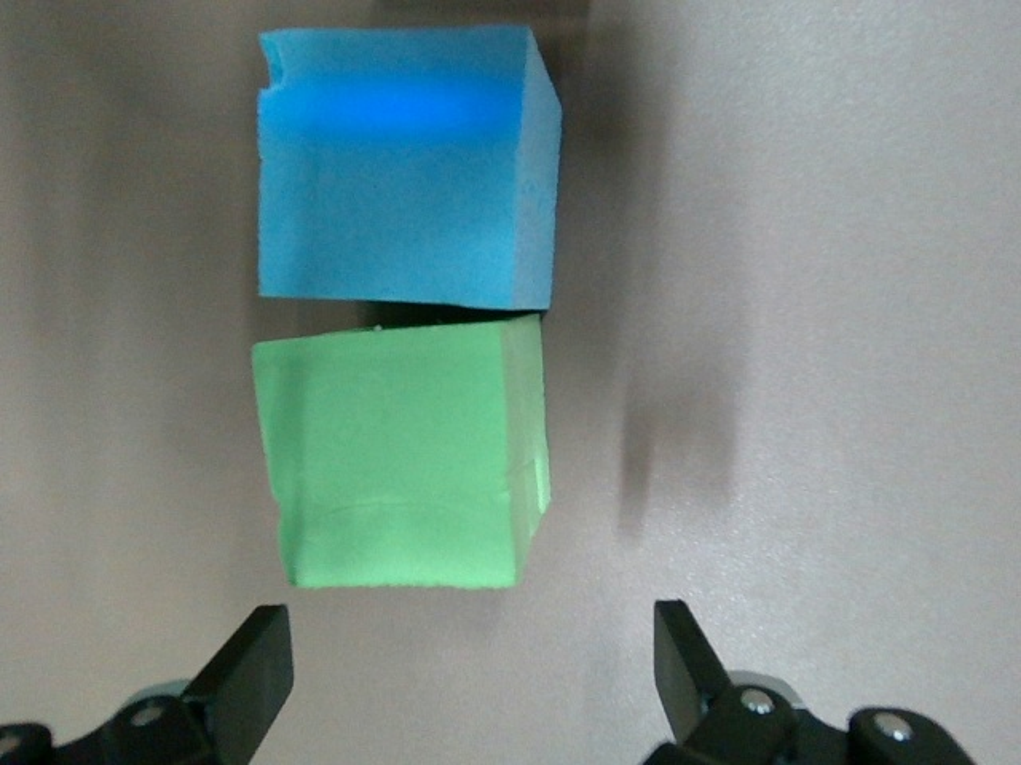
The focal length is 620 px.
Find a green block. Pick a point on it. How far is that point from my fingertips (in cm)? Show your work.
Where the fingertips would meet: at (473, 609), depth ≈ 16.4 cm
Green block: at (406, 434), depth ≈ 13.7 cm
Ahead = object depth - fingertip depth = 13.7 - 16.4 = -2.7 cm
Right of the fingertips ≈ -1.3 cm
Down from the fingertips ≈ -4.9 cm
Total distance = sqrt(ahead^2 + right^2 + down^2) = sqrt((-2.7)^2 + (-1.3)^2 + (-4.9)^2) = 5.7 cm
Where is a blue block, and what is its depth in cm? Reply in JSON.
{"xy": [409, 142], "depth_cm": 13.1}
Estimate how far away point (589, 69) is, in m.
0.179
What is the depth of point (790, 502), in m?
0.183
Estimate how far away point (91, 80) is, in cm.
20.8
